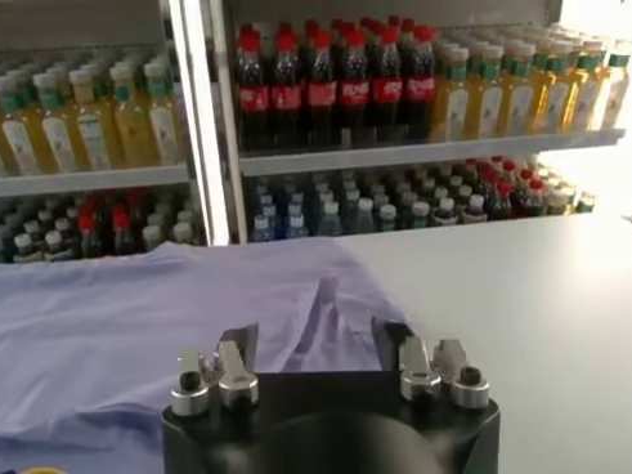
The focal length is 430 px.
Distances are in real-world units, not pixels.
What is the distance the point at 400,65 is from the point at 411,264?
630mm

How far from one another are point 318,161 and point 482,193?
1.413 ft

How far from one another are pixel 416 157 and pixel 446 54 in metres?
0.219

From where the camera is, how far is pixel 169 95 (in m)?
0.860

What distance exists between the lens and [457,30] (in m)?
1.165

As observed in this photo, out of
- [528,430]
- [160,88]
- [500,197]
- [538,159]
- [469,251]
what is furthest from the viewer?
[538,159]

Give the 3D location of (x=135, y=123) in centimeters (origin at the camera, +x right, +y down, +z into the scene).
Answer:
(-37.1, -23.4, 87.0)

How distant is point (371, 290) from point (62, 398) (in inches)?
9.47

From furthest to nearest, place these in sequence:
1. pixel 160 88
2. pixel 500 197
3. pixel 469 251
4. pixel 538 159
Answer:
pixel 538 159, pixel 500 197, pixel 160 88, pixel 469 251

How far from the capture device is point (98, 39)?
42.73 inches

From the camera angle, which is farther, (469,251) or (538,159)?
(538,159)

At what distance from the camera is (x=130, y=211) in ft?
3.306

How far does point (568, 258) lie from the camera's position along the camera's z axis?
1.329 ft

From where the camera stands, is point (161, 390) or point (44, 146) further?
point (44, 146)

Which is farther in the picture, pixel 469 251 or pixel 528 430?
pixel 469 251

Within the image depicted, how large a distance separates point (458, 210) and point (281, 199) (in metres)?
0.442

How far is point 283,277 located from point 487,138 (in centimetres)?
74.7

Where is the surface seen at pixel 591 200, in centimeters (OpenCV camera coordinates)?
(67.5, -9.0, 105.7)

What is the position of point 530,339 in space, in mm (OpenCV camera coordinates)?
(156, 74, 311)

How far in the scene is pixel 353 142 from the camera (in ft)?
3.109

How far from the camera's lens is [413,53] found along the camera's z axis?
2.875 feet

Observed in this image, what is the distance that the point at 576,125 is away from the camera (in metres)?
0.978

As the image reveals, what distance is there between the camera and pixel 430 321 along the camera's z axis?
1.086ft
